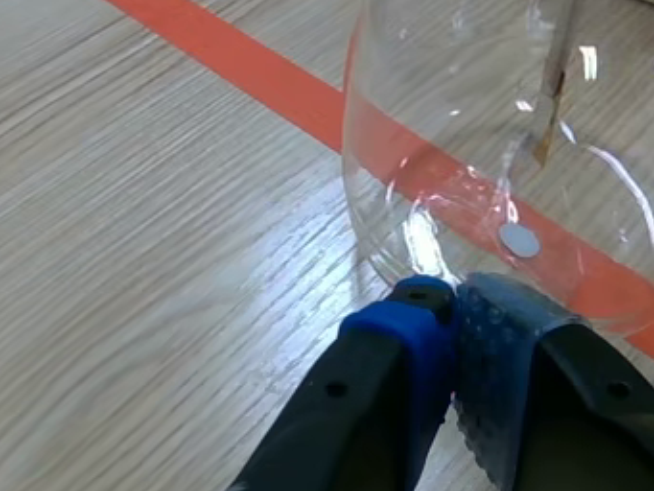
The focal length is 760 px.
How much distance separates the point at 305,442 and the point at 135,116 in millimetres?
168

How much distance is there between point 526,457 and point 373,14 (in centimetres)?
17.9

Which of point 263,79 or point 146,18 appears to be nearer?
point 263,79

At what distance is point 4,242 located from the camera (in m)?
0.21

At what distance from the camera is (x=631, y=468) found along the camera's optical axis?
0.09 m

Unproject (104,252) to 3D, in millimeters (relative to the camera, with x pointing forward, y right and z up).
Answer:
(209, -59, -2)

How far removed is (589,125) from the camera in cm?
22.1

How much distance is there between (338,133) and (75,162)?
0.254 feet

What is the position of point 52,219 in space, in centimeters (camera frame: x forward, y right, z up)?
(21.7, -7.5, 0.7)

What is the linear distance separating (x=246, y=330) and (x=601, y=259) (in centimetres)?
9.2

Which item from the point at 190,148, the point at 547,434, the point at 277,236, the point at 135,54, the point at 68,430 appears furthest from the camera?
the point at 135,54

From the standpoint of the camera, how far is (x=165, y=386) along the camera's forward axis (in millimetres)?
183

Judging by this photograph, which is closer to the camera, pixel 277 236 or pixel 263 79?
pixel 277 236

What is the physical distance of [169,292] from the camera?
199 millimetres

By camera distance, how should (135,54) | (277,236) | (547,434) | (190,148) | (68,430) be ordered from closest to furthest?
(547,434) → (68,430) → (277,236) → (190,148) → (135,54)

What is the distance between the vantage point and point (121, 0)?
27.5 centimetres

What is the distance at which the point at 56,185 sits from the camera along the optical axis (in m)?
0.23

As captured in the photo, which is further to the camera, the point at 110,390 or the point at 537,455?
the point at 110,390

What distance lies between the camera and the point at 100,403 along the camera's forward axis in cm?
18.2

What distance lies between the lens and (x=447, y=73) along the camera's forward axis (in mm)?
239

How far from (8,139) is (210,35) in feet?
0.24

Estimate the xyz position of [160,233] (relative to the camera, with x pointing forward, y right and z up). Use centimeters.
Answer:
(21.1, -4.5, 0.3)

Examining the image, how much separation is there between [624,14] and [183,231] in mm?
165
